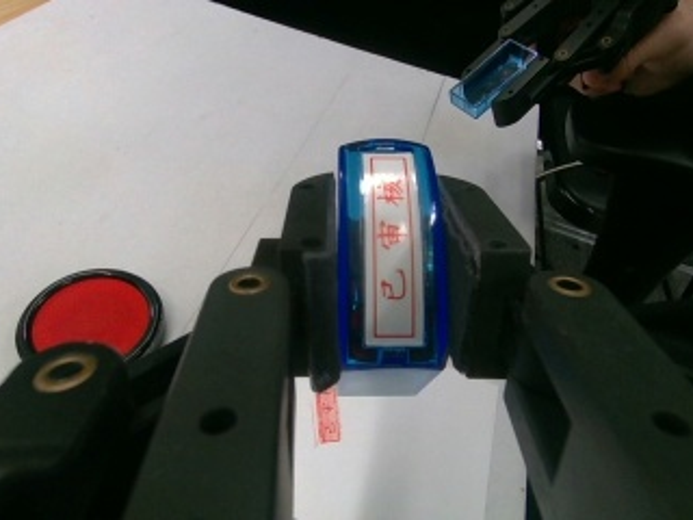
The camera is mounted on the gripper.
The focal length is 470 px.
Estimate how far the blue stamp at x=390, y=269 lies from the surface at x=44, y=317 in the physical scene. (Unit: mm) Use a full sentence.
Going straight from the surface at x=44, y=317 to the blue stamp at x=390, y=269 covers 226 millimetres.
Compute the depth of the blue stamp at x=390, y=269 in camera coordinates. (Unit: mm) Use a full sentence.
The image puts the blue stamp at x=390, y=269 at a depth of 86 millimetres.
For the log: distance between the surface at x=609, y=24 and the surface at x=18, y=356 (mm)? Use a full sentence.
The surface at x=609, y=24 and the surface at x=18, y=356 sit about 361 millimetres from each other.
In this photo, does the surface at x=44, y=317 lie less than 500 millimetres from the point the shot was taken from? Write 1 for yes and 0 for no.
1
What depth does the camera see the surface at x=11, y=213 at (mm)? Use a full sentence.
Looking through the camera, the surface at x=11, y=213 is about 292 millimetres away.
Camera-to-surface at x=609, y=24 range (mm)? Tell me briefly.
The surface at x=609, y=24 is at a depth of 259 millimetres.
